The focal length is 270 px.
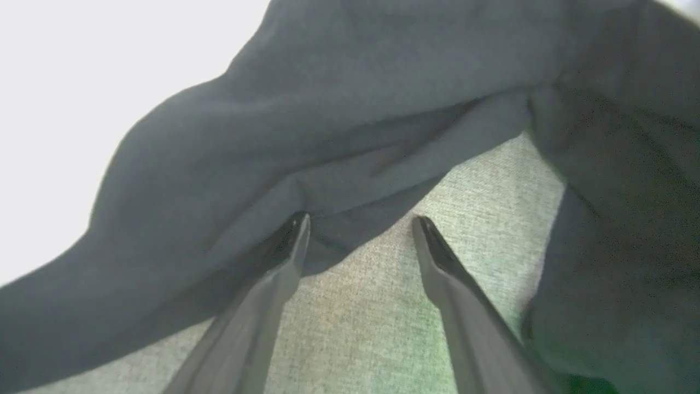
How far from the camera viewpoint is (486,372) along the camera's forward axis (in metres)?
0.056

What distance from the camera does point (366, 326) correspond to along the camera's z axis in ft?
0.355
